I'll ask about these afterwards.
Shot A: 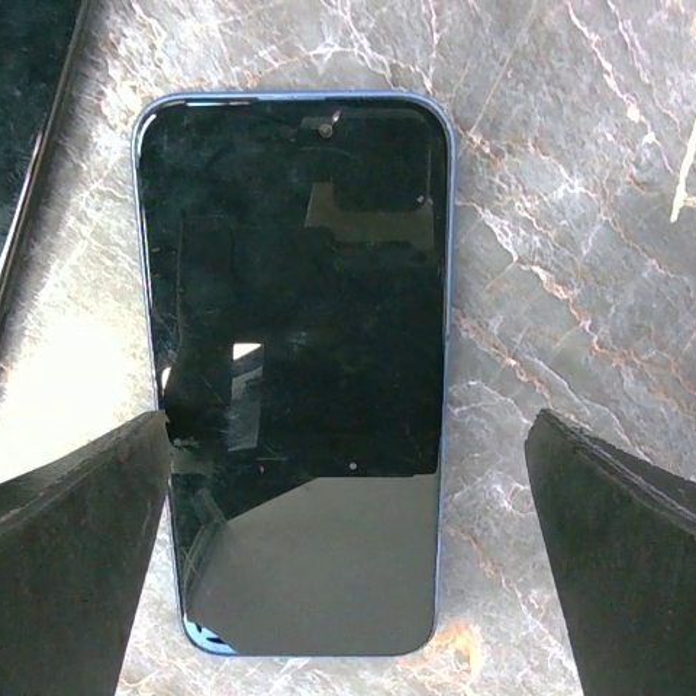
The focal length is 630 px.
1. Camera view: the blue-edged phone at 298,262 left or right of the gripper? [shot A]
left
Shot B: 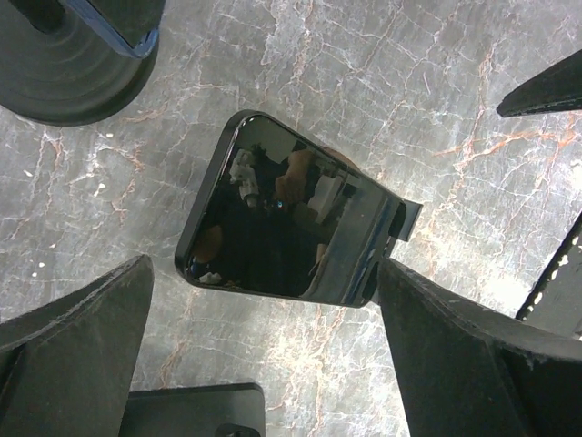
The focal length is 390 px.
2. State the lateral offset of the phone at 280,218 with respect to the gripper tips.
0.2 inches right
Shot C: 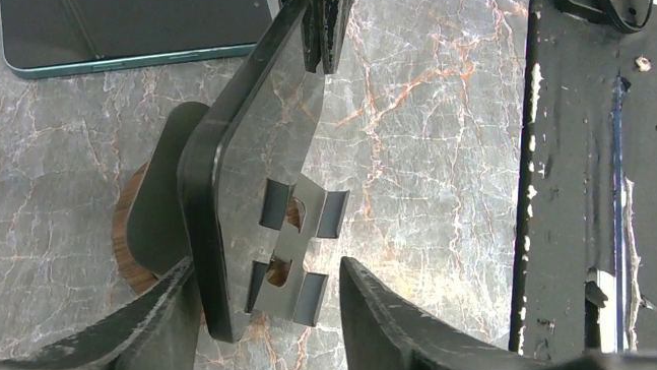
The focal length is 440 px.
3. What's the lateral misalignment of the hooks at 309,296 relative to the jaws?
0.6 inches right
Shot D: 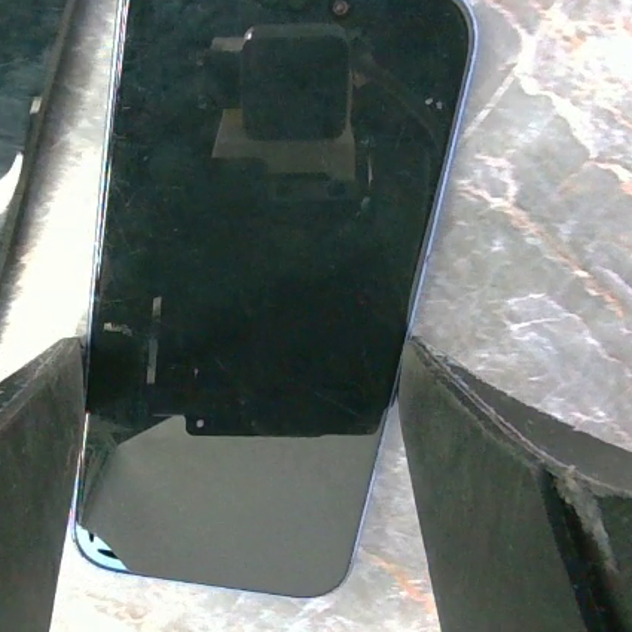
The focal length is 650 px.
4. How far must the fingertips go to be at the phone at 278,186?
1.5 inches
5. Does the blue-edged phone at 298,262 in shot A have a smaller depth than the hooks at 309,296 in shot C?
yes
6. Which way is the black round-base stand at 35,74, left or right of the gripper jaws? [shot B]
left
